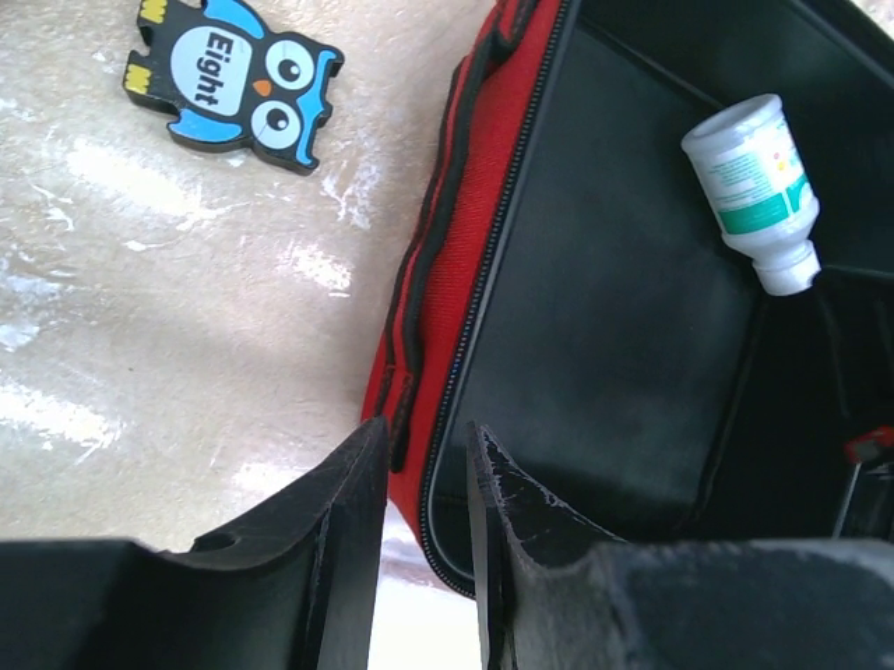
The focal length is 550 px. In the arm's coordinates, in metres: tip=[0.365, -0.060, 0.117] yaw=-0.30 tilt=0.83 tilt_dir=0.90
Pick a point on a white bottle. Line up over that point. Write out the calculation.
White bottle: pixel (743, 154)
Spot straight below the gripper: (381, 398)
Offset right in the image ≈ 0.177 m
Offset up in the image ≈ 0.103 m
Image right, in the arm's axes = (cos(yaw), sin(yaw)) = (cos(-0.30), sin(-0.30)) = (0.955, -0.296)
Image up, in the arm's axes = (-sin(yaw), cos(yaw)) = (0.296, 0.955)
Move = offset right × image right + offset up × image up = 0.177 × (0.955, -0.296) + 0.103 × (0.296, 0.955) = (0.200, 0.046) m
New position = tip + move = (0.365, -0.060) + (0.200, 0.046) = (0.565, -0.014) m
Length of the move = √(0.200² + 0.046²) = 0.205 m
Lined up before moving (within 0.02 m)? 0.205 ≥ 0.02, so no
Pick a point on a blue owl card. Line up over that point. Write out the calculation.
Blue owl card: pixel (240, 84)
Spot straight below the gripper: (381, 398)
Offset right in the image ≈ -0.043 m
Offset up in the image ≈ 0.112 m
Image right, in the arm's axes = (cos(yaw), sin(yaw)) = (cos(-0.30), sin(-0.30)) = (0.955, -0.296)
Image up, in the arm's axes = (-sin(yaw), cos(yaw)) = (0.296, 0.955)
Move = offset right × image right + offset up × image up = -0.043 × (0.955, -0.296) + 0.112 × (0.296, 0.955) = (-0.008, 0.120) m
New position = tip + move = (0.365, -0.060) + (-0.008, 0.120) = (0.357, 0.060) m
Length of the move = √((-0.008)² + 0.120²) = 0.120 m
Lined up before moving (within 0.02 m)? 0.120 ≥ 0.02, so no
